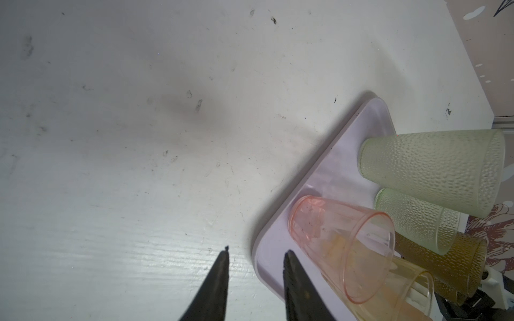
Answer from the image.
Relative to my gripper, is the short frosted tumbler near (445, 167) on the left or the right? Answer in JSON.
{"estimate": "right"}
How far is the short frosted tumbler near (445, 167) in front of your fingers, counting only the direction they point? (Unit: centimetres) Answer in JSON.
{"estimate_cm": 9.0}
